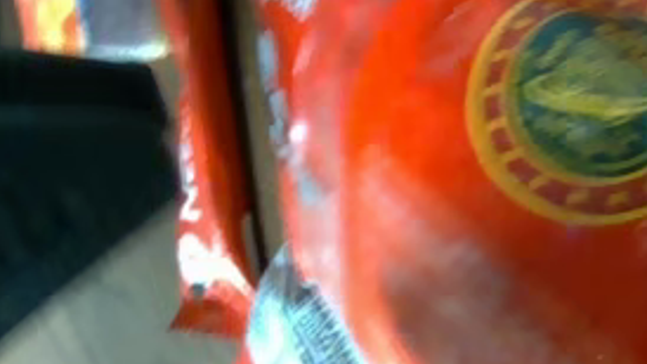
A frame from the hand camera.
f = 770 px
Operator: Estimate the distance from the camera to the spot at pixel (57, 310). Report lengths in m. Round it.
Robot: 0.40 metres
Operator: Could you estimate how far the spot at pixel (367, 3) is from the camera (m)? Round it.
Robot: 0.09 metres
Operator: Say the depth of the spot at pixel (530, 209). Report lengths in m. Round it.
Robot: 0.08 metres
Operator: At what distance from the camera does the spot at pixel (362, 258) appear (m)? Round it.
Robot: 0.09 metres
